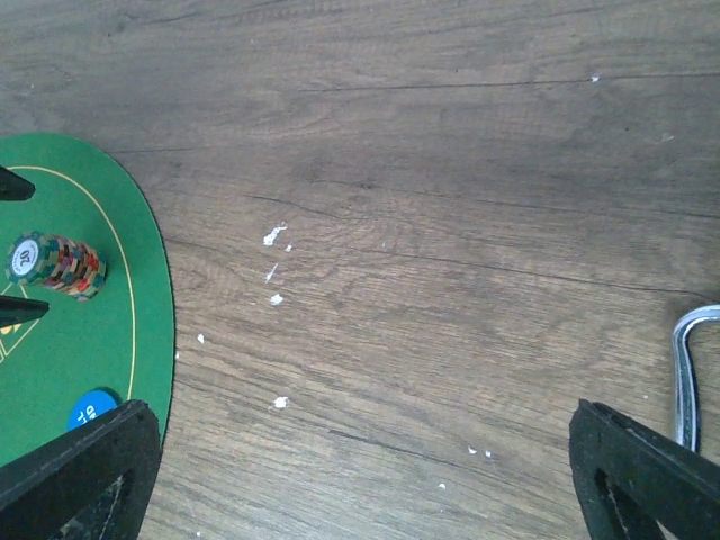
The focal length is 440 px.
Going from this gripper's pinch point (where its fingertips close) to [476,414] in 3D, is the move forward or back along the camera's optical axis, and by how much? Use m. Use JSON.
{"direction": "forward", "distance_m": 0.141}

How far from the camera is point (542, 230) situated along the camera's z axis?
24.9cm

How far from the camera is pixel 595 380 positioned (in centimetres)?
22.1

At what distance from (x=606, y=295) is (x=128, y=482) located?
229 millimetres

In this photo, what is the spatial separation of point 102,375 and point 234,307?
120 millimetres

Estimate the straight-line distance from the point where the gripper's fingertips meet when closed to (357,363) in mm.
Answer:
172

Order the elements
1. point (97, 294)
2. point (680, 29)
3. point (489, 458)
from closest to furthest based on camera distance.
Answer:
1. point (489, 458)
2. point (680, 29)
3. point (97, 294)

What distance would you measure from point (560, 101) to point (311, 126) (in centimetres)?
16.8

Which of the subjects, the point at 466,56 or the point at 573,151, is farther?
the point at 466,56

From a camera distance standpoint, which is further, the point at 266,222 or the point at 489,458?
the point at 266,222

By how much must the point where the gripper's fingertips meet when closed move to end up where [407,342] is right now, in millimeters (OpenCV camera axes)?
(28, 8, 164)

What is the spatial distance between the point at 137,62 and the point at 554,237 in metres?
0.398

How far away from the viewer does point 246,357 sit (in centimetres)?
29.2

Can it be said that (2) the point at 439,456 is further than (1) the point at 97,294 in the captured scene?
No

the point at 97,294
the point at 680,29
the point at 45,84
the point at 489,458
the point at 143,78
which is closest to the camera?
the point at 489,458

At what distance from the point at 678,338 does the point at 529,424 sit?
0.082m

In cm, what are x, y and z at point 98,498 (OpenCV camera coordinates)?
(-4.8, 4.3, 8.1)

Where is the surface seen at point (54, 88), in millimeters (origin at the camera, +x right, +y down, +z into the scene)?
(-309, -185, 442)

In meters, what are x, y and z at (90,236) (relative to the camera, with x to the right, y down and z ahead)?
(-0.226, -0.028, 0.368)

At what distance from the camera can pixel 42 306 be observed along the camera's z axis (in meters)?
0.280

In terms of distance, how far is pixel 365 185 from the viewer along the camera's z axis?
0.294 meters

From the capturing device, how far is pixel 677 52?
248mm

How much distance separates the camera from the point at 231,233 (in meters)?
0.322

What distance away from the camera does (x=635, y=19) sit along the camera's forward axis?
26.1 cm

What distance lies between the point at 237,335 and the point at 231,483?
93mm

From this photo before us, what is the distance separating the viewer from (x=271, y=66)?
13.78 inches

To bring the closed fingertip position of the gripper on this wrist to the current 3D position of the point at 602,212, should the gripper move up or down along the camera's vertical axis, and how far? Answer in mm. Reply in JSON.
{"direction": "up", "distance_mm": 66}
